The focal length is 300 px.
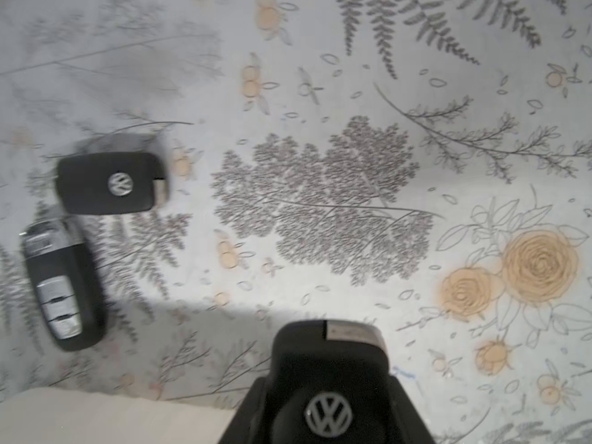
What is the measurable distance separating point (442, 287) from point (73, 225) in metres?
0.232

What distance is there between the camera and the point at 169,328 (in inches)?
8.17

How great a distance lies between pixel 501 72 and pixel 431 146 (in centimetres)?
5.0

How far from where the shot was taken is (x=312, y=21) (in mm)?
168

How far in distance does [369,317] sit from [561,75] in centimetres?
16.0

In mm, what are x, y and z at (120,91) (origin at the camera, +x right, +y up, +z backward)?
(-106, 74, -197)

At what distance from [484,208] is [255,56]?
0.152 m

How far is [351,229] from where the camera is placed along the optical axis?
0.176m

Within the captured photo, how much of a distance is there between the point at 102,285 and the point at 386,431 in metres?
0.203

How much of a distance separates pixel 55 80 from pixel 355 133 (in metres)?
0.189

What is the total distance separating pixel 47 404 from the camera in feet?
0.658

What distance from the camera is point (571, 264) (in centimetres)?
15.3

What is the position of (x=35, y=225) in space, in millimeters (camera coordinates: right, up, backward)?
(-160, -2, -206)

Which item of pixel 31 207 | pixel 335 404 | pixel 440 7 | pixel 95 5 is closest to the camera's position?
pixel 335 404

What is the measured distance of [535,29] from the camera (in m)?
0.146

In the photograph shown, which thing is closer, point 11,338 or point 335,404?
point 335,404

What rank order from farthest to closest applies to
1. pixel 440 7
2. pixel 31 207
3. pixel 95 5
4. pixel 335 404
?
1. pixel 31 207
2. pixel 95 5
3. pixel 440 7
4. pixel 335 404

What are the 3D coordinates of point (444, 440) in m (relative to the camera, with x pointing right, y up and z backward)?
(0.091, -0.124, -0.178)

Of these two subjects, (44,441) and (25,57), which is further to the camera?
(25,57)

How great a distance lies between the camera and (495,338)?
0.543 feet

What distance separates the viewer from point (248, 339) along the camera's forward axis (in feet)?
0.646

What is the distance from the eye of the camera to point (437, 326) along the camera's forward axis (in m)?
0.172

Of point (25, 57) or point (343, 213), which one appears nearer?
point (343, 213)
